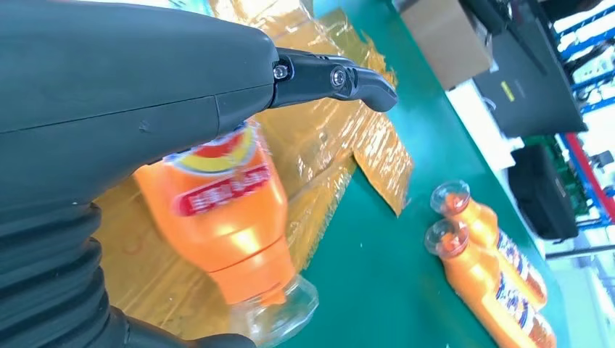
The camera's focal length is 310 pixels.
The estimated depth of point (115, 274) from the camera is 7 inches.
